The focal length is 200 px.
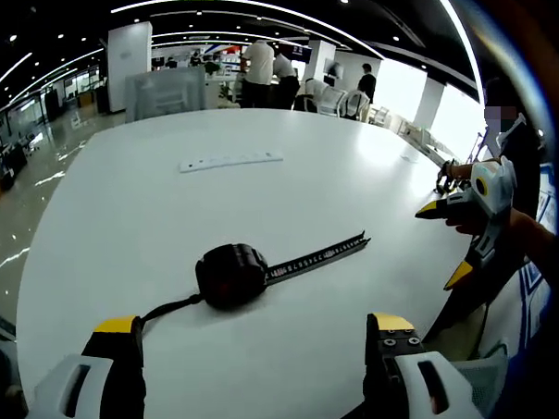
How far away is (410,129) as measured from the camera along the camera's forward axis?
3.35 metres

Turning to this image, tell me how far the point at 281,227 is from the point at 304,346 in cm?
20.3

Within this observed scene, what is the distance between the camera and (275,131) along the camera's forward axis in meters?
0.69

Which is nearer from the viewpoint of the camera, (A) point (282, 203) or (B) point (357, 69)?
(A) point (282, 203)

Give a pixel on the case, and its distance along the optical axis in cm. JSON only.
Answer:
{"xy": [232, 276], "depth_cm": 19.6}

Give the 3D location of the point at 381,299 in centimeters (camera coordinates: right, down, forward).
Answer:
(17.5, 14.6, 27.3)

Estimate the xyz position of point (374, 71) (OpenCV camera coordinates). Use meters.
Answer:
(2.373, -3.351, 3.489)

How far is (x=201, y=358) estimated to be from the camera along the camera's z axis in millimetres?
172

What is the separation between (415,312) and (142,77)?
135.6 centimetres

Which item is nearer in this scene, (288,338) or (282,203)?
(288,338)

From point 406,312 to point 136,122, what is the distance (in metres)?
1.16

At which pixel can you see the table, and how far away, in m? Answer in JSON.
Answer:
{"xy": [227, 201], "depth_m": 0.376}

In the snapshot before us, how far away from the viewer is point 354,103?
264.0 centimetres

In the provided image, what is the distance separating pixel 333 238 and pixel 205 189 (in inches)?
10.86

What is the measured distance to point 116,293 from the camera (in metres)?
0.20

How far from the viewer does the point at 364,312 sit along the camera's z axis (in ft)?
0.83

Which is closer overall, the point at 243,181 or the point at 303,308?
the point at 303,308

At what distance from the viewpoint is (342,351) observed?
20.6cm

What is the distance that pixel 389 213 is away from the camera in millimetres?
452
